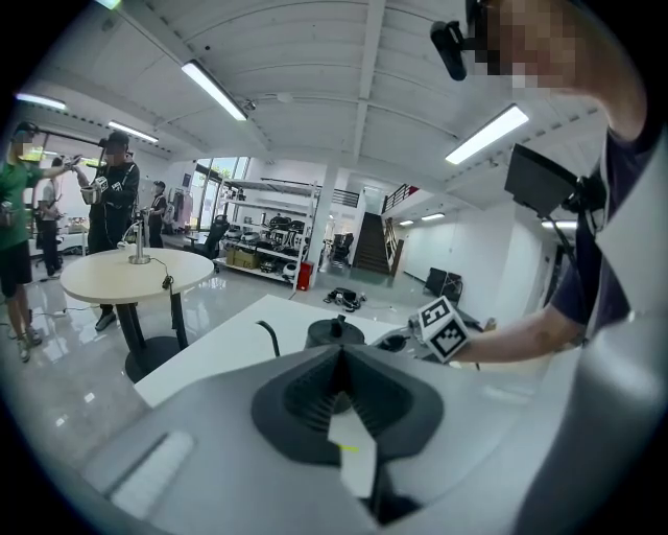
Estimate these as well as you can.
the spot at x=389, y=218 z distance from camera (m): 5.10
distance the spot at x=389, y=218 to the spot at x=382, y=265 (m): 1.76
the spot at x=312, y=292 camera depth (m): 2.90
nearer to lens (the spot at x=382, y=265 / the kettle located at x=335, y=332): kettle located at x=335, y=332
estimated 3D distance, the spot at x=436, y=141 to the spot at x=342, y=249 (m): 3.51
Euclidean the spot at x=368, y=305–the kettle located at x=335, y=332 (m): 2.73
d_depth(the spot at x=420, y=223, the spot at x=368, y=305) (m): 2.90
